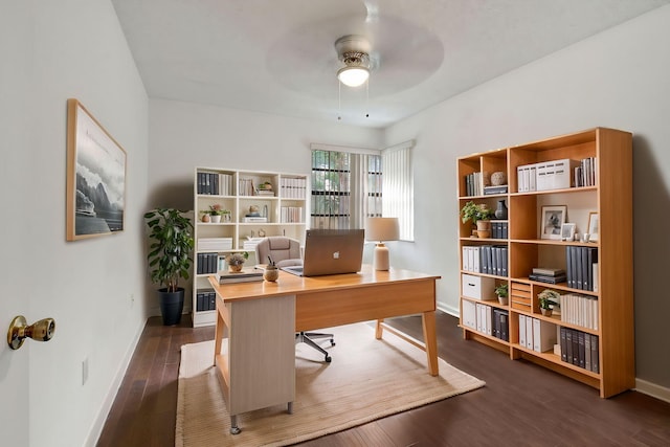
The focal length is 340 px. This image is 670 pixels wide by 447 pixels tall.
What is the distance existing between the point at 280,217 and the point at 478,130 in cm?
268

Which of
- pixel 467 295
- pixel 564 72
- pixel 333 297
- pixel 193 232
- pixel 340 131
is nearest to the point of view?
pixel 333 297

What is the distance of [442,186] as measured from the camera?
4359 mm

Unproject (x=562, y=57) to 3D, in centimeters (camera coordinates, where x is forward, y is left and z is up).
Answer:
(296, -200, 146)

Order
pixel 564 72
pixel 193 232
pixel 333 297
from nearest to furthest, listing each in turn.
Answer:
1. pixel 333 297
2. pixel 564 72
3. pixel 193 232

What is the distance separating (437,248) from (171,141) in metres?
3.71

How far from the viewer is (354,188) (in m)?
5.43

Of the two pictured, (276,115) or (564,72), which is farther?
(276,115)

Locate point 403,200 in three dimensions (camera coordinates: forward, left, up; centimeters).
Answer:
(512, -104, 35)

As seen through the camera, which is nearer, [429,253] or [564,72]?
[564,72]

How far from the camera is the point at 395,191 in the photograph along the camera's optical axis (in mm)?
5309

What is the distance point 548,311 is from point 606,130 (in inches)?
56.9

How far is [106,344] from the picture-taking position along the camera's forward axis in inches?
87.4

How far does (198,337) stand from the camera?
11.7 ft

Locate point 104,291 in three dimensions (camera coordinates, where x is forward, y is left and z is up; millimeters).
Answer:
(2184, 1495, -441)

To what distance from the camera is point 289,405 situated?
2.14 m

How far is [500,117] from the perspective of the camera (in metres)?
3.54

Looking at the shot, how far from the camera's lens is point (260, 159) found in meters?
4.79

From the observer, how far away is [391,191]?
5.41m

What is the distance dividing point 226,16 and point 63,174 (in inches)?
66.5

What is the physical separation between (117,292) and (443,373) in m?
2.61

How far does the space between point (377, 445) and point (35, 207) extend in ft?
6.39

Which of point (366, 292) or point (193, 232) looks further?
point (193, 232)
